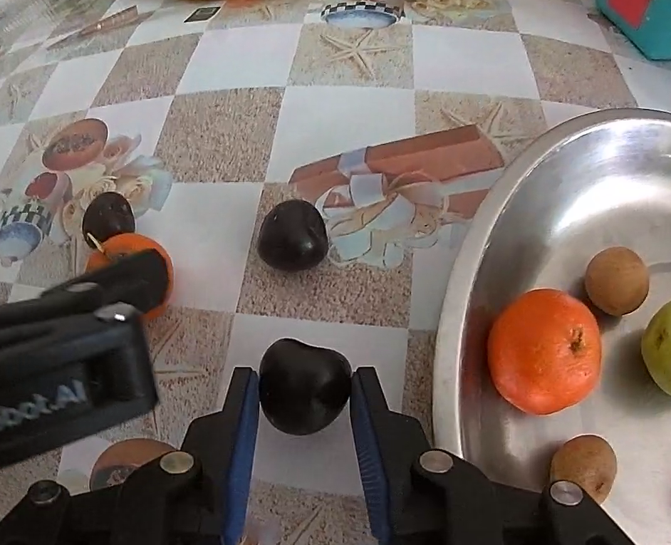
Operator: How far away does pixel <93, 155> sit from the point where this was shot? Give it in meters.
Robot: approx. 0.216 m
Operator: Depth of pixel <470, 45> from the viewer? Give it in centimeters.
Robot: approx. 21.7 cm
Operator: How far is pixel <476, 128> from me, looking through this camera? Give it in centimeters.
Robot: approx. 19.1 cm
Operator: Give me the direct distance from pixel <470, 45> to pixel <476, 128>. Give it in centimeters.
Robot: approx. 6.6 cm
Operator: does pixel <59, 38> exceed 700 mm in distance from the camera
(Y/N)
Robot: N
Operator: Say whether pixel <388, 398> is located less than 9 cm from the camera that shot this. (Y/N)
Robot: N
